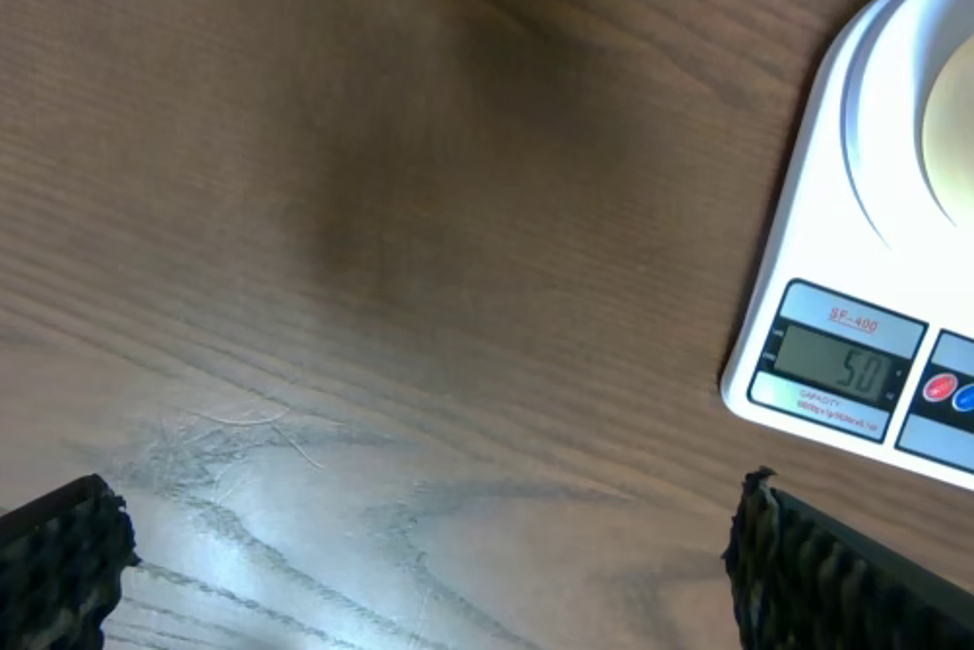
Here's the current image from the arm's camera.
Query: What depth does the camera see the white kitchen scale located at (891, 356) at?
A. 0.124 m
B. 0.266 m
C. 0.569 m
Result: B
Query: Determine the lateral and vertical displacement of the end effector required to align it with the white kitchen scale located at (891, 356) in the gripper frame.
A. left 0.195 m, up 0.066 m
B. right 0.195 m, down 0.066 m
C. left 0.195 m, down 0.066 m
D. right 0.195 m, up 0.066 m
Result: B
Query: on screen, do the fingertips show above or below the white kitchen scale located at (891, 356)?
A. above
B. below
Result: B
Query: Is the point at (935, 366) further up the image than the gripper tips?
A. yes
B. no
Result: A
